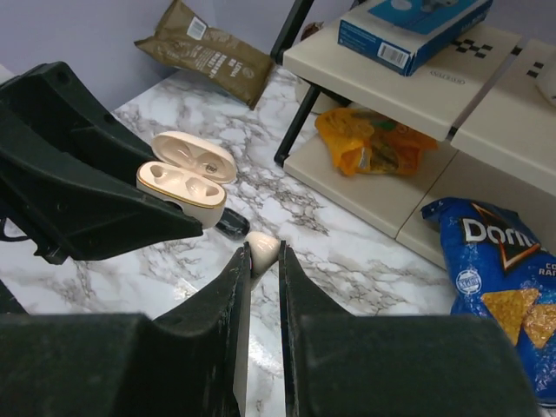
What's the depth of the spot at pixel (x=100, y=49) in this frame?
Roughly 69.3 cm
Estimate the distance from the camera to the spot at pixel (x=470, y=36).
Roughly 47.2 cm
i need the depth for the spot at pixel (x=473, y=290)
Roughly 40.9 cm
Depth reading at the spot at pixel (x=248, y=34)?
Roughly 85.7 cm
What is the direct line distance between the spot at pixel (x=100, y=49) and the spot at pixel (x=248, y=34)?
Roughly 35.0 cm
